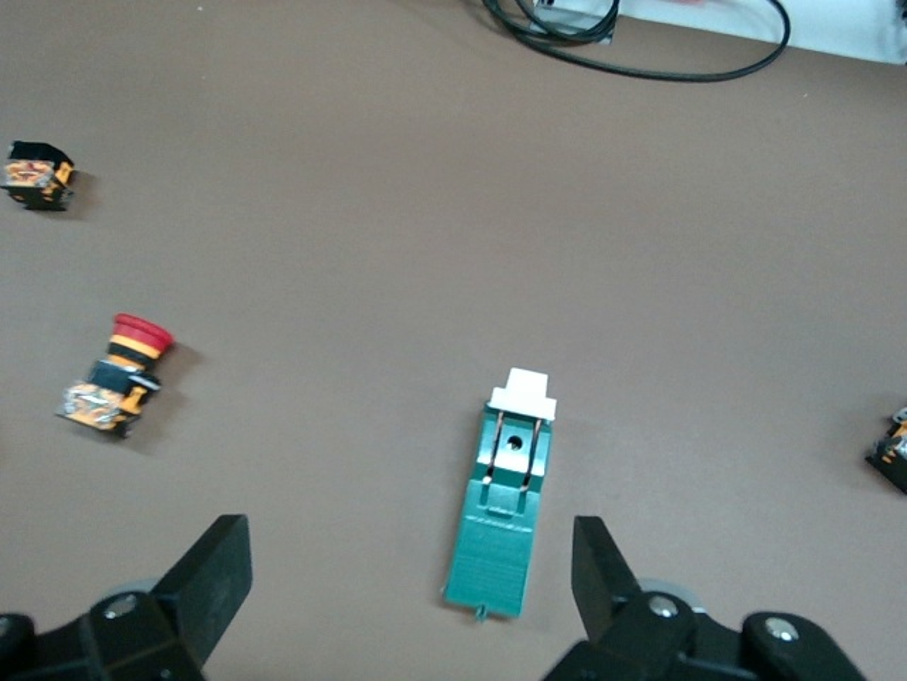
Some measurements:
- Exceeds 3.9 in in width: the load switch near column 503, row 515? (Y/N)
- N
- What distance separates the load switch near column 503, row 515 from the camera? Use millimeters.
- 314 mm, roughly.
